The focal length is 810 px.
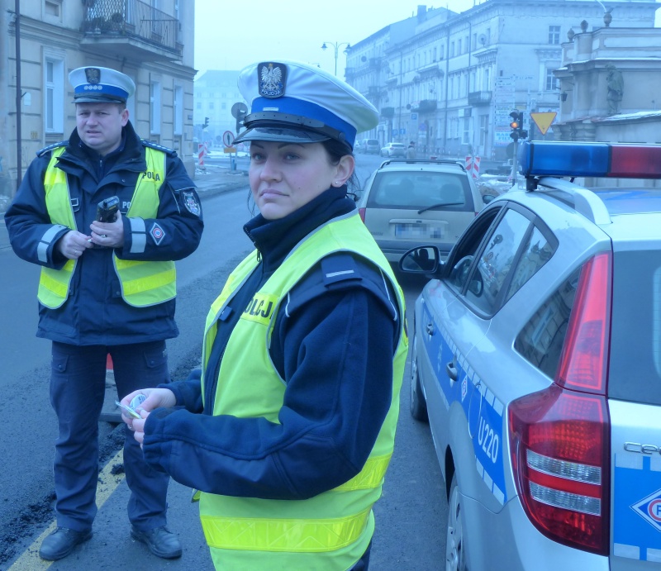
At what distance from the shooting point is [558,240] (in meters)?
2.59

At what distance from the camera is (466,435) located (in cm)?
282

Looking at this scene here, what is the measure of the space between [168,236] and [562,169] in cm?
160

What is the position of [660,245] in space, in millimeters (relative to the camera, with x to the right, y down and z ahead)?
(889, -107, 2178)

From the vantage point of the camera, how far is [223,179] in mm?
38250

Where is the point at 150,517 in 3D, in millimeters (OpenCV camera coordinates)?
(-783, 1011, 3521)

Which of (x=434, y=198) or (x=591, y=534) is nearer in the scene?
(x=591, y=534)

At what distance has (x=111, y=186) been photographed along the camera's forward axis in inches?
132

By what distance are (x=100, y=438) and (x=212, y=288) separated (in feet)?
18.3

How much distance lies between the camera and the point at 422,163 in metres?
11.4

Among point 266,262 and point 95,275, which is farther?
point 95,275

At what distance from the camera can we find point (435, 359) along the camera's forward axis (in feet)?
13.0

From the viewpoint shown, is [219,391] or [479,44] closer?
[219,391]

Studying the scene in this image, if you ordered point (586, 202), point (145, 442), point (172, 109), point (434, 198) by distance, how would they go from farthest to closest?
point (172, 109)
point (434, 198)
point (586, 202)
point (145, 442)

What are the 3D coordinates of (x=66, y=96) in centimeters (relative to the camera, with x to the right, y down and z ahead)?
(-735, -527, 2252)

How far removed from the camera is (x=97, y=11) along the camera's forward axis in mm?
23844

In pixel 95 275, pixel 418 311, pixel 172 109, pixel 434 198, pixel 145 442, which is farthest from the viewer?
pixel 172 109

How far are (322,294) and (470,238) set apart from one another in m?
3.08

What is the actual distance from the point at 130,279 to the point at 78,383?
48 cm

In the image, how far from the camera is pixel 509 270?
3.16 metres

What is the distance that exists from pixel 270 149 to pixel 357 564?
959mm

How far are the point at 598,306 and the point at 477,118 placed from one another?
76.1 meters

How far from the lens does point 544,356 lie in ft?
7.57
